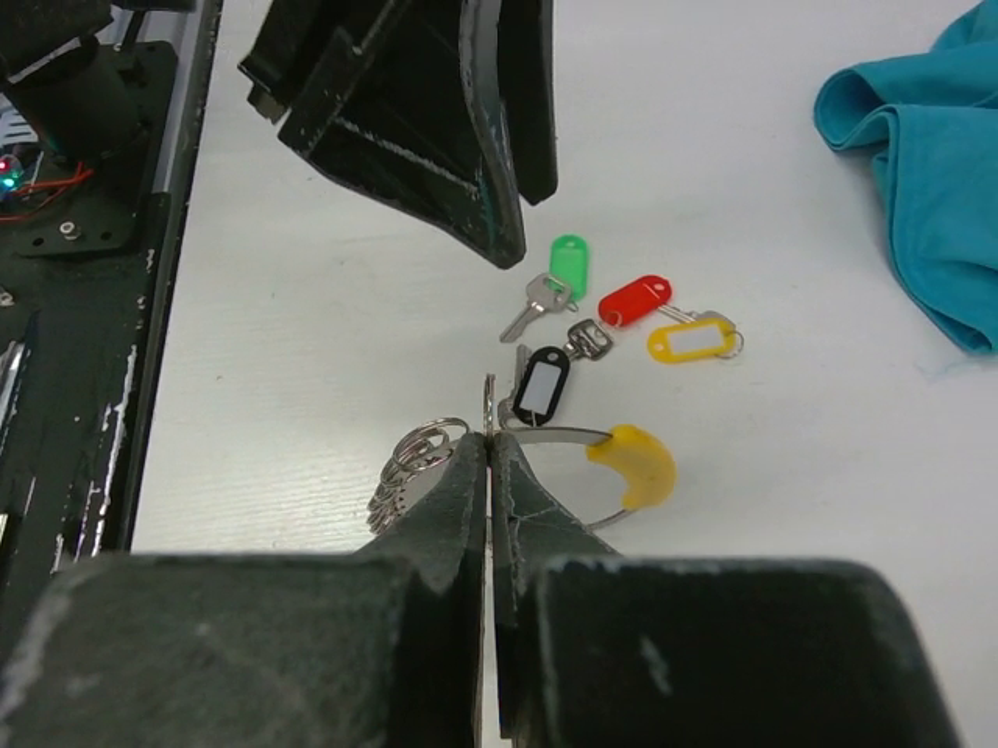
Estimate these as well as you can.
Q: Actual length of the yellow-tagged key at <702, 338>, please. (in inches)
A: ~1.9 inches.
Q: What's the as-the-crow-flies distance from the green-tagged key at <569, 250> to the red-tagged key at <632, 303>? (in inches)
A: ~2.0 inches.
